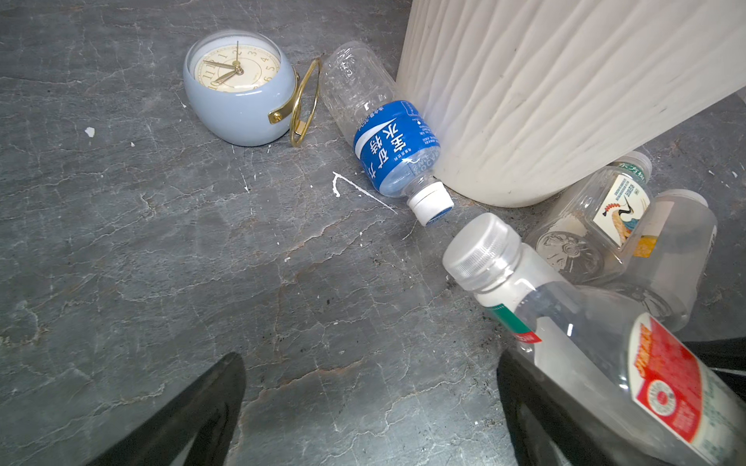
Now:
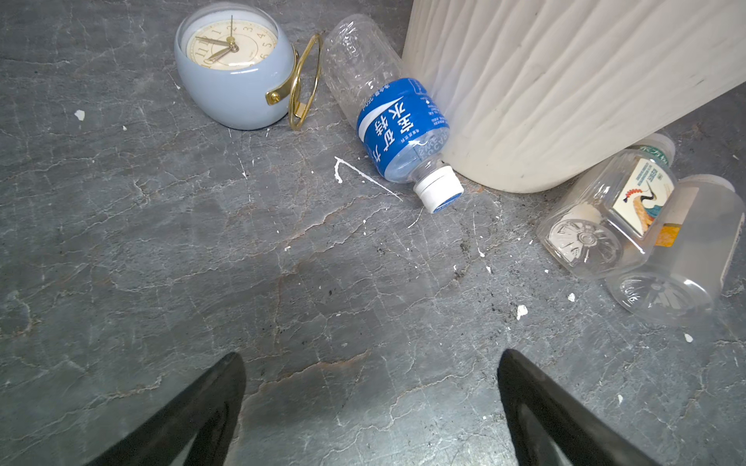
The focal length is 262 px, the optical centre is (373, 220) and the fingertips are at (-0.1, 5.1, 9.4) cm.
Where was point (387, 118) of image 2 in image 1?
[381, 138]
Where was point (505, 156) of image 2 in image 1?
[493, 173]
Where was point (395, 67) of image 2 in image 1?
[389, 90]
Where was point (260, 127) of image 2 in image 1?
[262, 144]
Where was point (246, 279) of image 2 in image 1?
[247, 288]
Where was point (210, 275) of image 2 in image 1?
[212, 285]
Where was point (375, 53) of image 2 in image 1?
[370, 78]
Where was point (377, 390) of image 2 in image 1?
[373, 396]
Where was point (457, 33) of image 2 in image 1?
[446, 61]
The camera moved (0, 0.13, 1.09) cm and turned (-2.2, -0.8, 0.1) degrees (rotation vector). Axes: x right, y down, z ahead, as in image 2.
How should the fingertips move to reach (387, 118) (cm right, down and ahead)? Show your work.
Same point in image 1: (381, 138)
Lens distortion: small
With the camera's turn undone = (381, 138) rotated by (2.2, 0.8, -0.1) degrees = (385, 127)
Disparity in y = 127 - 118 = 9 px, too small to triangulate
Estimated depth ~ 18.4 cm
Right of the camera ~ 1.0 cm
Down from the camera ~ -6.7 cm
Offset = (right, down, depth) - fingertips = (1.0, -6.7, 18.4) - (-0.1, 5.1, 9.4) = (1.1, -11.8, 9.0) cm
Would the fingertips close on that exact spot? no
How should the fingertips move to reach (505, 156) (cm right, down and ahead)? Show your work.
Same point in image 1: (493, 173)
Lens distortion: small
With the camera's turn undone = (493, 173) rotated by (2.2, 0.8, -0.1) degrees = (498, 162)
Disparity in x = 498 - 505 = -7 px, too small to triangulate
Estimated depth ~ 20.6 cm
Right of the camera ~ 10.4 cm
Down from the camera ~ -4.7 cm
Offset = (right, down, depth) - fingertips = (10.4, -4.7, 20.6) - (-0.1, 5.1, 9.4) = (10.5, -9.8, 11.2) cm
Would the fingertips close on that exact spot? no
